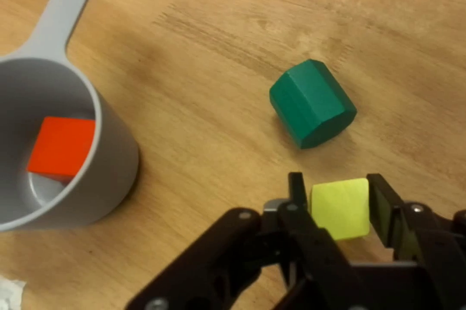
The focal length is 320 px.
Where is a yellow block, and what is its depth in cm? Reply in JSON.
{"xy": [340, 209], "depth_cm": 15.4}
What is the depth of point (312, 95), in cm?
16.9
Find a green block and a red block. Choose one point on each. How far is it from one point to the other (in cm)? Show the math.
Green block: at (310, 103), depth ≈ 16.8 cm
Red block: at (62, 144), depth ≈ 17.1 cm
Difference across the image ≈ 13.5 cm
Depth difference = 17.1 - 16.8 = 0.3 cm
Straight-line distance = √(difference across the image² + depth difference²) = √(13.5² + 0.3²) = 13.5 cm
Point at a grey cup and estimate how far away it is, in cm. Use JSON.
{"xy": [119, 172], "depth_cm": 16.8}
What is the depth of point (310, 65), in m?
0.175
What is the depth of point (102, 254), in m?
0.184
